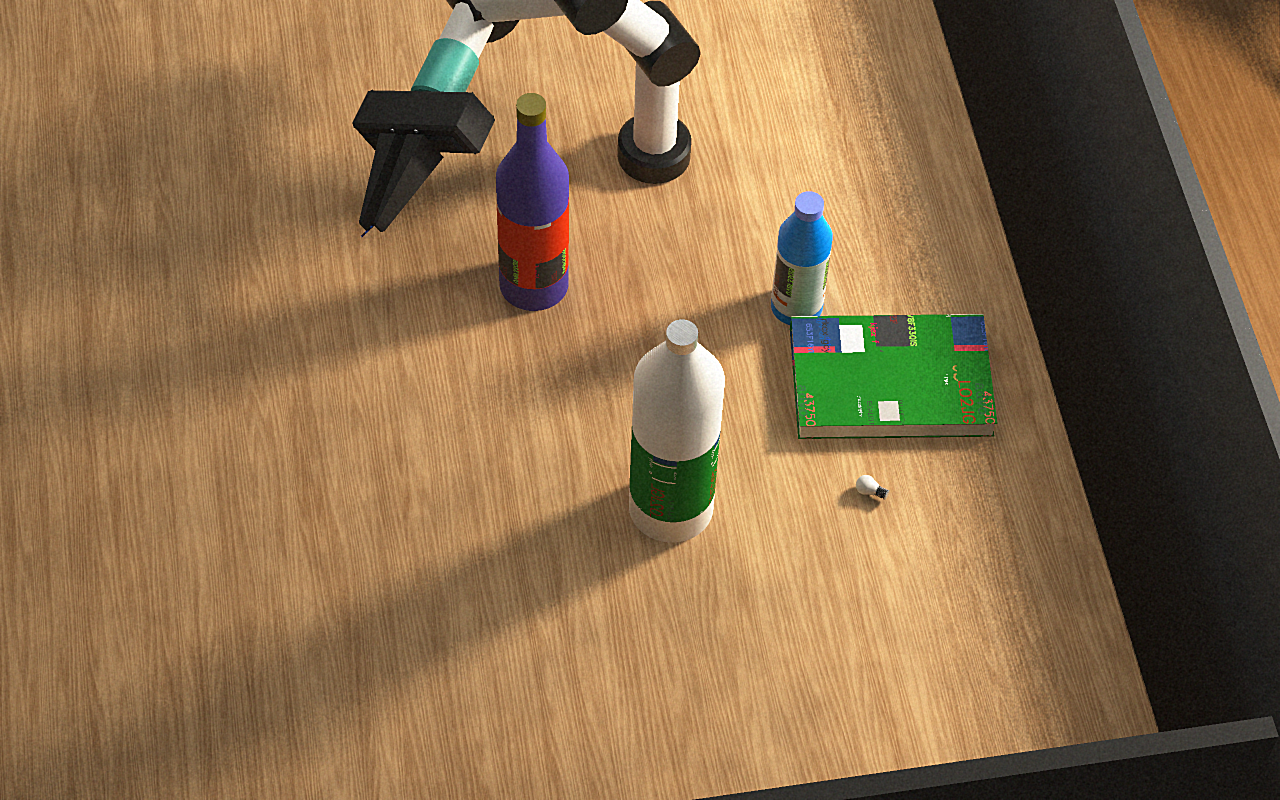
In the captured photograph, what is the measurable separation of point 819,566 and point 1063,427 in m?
0.319

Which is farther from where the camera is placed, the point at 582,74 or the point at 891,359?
the point at 582,74

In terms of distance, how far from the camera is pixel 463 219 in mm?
2928

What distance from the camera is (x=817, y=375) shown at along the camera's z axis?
2790mm

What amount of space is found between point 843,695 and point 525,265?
0.575 meters

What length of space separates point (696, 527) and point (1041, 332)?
2.625 feet

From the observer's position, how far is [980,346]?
281.7 cm

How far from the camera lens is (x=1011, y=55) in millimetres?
3293

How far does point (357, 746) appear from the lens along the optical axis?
8.404 feet

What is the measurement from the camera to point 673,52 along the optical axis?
2.790 metres

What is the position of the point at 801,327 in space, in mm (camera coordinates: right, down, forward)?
(174, -78, 2825)

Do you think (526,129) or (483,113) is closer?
(526,129)

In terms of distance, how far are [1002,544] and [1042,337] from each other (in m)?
0.662

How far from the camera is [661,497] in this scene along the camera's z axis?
263.0cm

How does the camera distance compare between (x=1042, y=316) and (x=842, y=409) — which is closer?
(x=842, y=409)

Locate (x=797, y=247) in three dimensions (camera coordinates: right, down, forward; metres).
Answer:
(0.165, -0.160, 2.749)

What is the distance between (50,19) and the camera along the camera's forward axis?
3079 millimetres

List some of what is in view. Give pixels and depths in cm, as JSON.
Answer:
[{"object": "bottle", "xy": [802, 260], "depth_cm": 275.8}, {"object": "bulb", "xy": [870, 487], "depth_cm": 272.3}]
